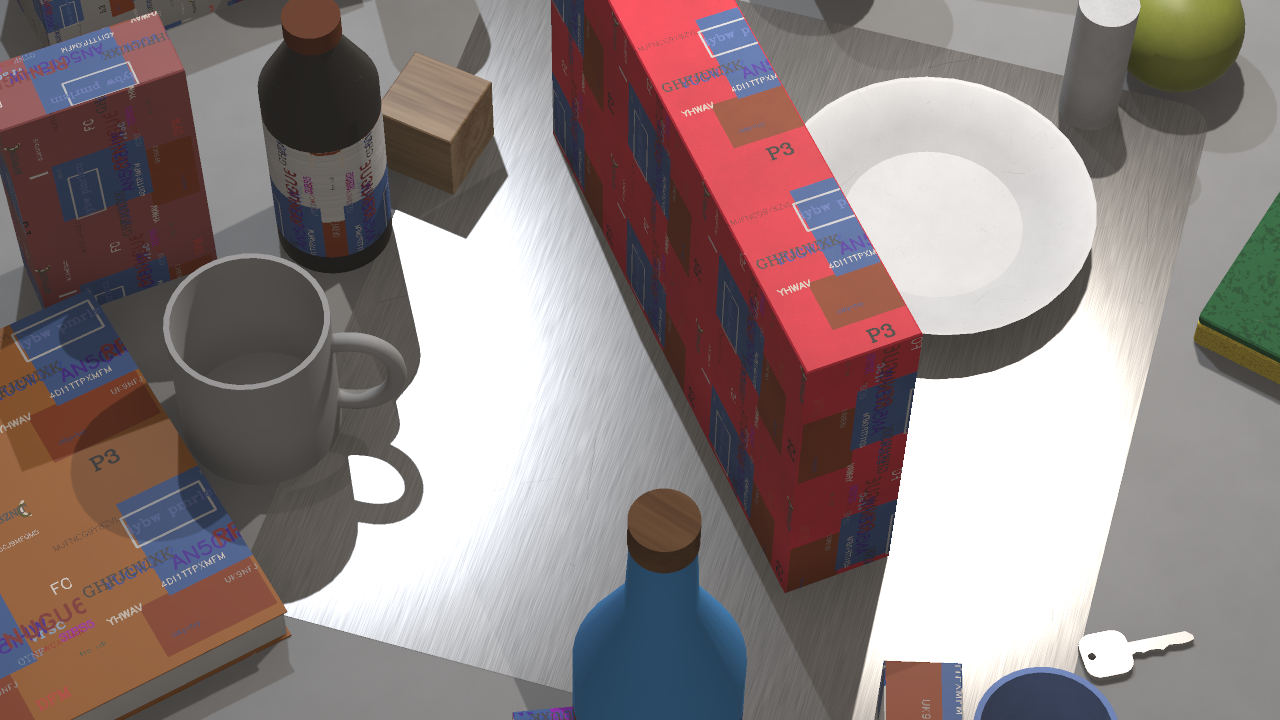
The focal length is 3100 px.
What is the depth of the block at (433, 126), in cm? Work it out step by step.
Physical span ≈ 6.5 cm
Opposite edges: (412, 177), (457, 69)
Apparent span = sqrt((457 - 412)^2 + (177 - 69)^2) = 117 px
Distance = focal length * physical span / apparent span = 3100 * 6.5 / 117 = 172.2 cm
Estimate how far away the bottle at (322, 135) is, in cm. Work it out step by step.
Physical span ≈ 6.2 cm
Opposite edges: (265, 141), (383, 129)
Apparent span = sqrt((383 - 265)^2 + (141 - 129)^2) = 119 px
Distance = focal length * physical span / apparent span = 3100 * 6.2 / 119 = 161.5 cm
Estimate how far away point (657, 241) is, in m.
1.596
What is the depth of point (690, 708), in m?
1.322
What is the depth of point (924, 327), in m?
1.646
